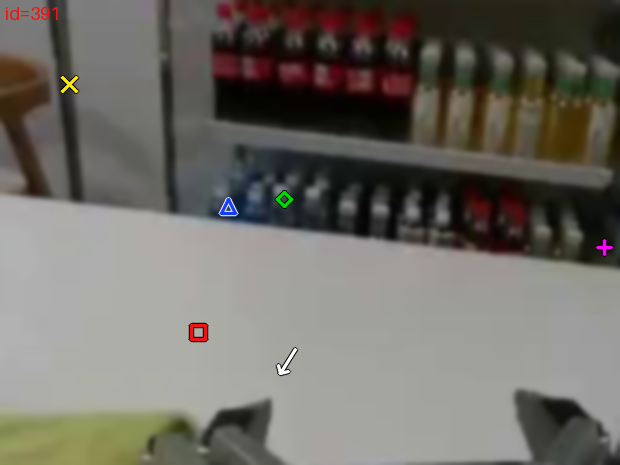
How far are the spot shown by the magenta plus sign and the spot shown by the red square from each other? Approximately 1.05 metres.
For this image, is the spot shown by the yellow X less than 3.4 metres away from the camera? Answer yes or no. Yes.
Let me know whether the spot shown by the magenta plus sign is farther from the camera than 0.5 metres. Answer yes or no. Yes.
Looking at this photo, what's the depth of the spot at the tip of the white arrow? Approximately 0.40 metres.
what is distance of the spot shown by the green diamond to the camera Approximately 1.39 metres.
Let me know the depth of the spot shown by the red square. Approximately 0.44 metres.
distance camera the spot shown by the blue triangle Approximately 1.44 metres.
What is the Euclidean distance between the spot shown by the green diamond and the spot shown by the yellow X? Approximately 1.03 metres.
